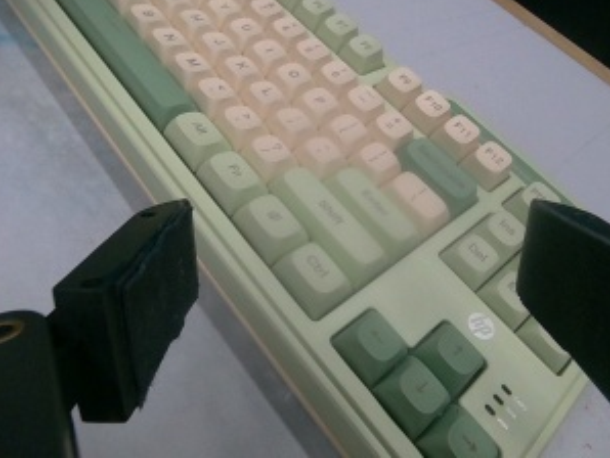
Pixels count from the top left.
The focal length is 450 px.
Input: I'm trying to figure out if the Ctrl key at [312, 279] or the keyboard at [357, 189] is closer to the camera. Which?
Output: The Ctrl key
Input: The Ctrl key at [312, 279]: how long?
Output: 2.2 centimetres
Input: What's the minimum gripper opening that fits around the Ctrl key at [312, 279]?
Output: 1.6 centimetres
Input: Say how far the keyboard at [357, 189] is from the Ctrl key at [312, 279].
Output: 4.4 centimetres
